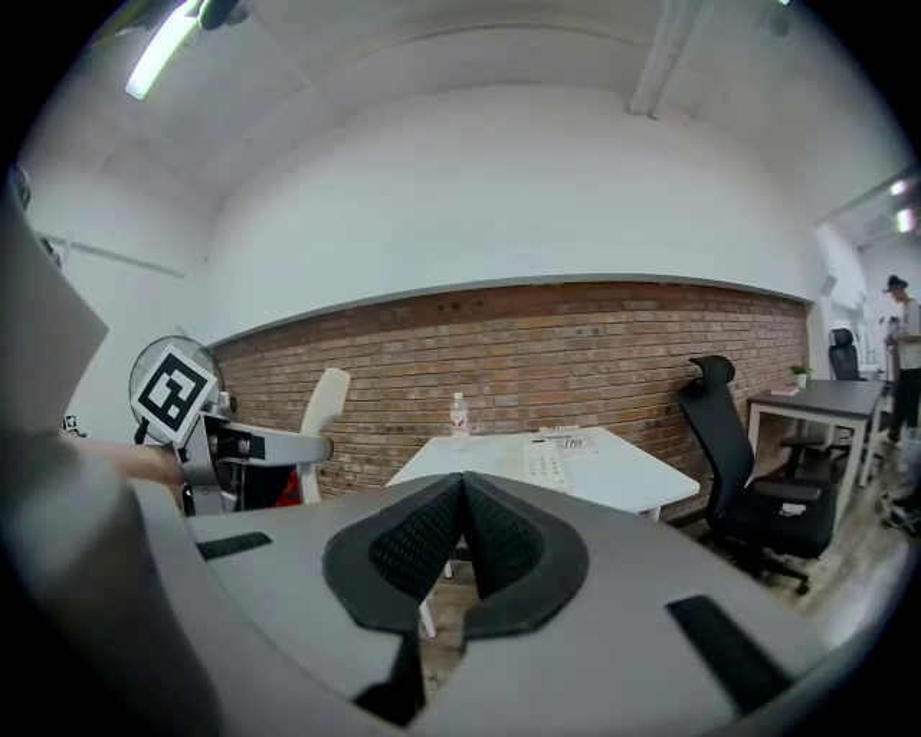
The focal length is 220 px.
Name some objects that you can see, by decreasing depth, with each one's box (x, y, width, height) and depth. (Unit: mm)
- clear plastic bottle: [450, 393, 19, 56]; 791 mm
- white calculator: [522, 442, 46, 50]; 546 mm
- white plastic chair: [298, 368, 53, 136]; 207 mm

